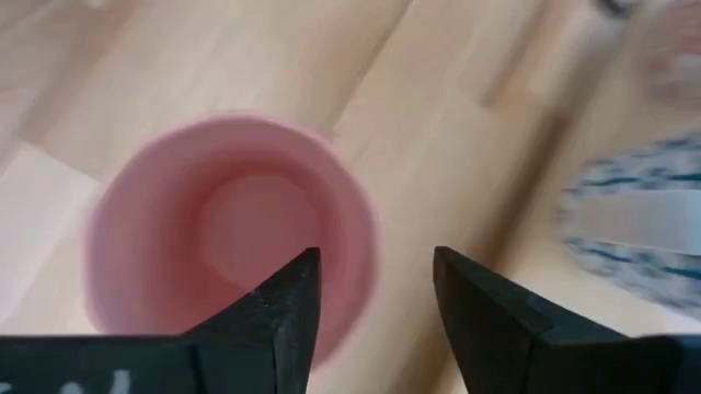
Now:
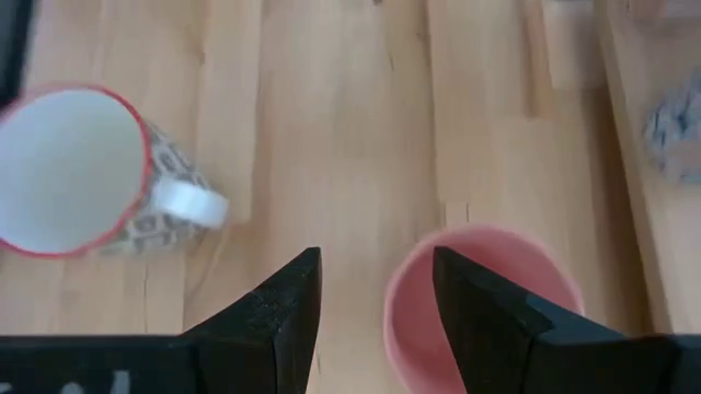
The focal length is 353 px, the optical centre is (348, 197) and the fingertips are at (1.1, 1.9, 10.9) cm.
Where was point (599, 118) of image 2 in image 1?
[542, 148]
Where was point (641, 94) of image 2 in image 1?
[594, 143]
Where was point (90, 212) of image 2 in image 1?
out of view
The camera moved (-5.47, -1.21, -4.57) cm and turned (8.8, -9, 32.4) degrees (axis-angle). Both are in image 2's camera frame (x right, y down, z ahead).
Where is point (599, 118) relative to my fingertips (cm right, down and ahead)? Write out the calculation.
Match in image 1: (542, 148)
Lens distortion: small
Without the rotation = (542, 148) rotated by (-8.8, 9, -32.4) degrees = (563, 80)
Disparity in y = 80 - 118 = -38 px
Pixels from centre = 80 - 197 = -117 px
Depth = (focal length * move down - pixels from centre * move ahead) / disparity = (353 * (-1.21) - (-117) * (-4.57)) / (-38) = (-427.13 - 534.69) / (-38) = -961.82 / (-38) = 25.3 cm
Right of the camera ≈ 18.2 cm
Down from the camera ≈ -5.7 cm
Offset = (right, down, depth) - fingertips = (18.2, -5.7, 25.3) - (1.1, 1.9, 10.9) = (17.1, -7.6, 14.4) cm
Between the fingers? no
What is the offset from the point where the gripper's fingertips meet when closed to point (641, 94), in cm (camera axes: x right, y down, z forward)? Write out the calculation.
Match in image 1: (594, 143)
Lens distortion: small
Without the rotation = (594, 143) rotated by (-8.8, 9, -32.4) degrees = (610, 44)
Disparity in y = 44 - 94 = -50 px
Pixels from centre = 44 - 197 = -153 px
Depth = (focal length * move down - pixels from centre * move ahead) / disparity = (353 * (-1.21) - (-153) * (-4.57)) / (-50) = (-427.13 - 699.21) / (-50) = -1126.34 / (-50) = 22.5 cm
Right of the camera ≈ 18.9 cm
Down from the camera ≈ -6.7 cm
Offset = (right, down, depth) - fingertips = (18.9, -6.7, 22.5) - (1.1, 1.9, 10.9) = (17.8, -8.6, 11.6) cm
Between the fingers? no
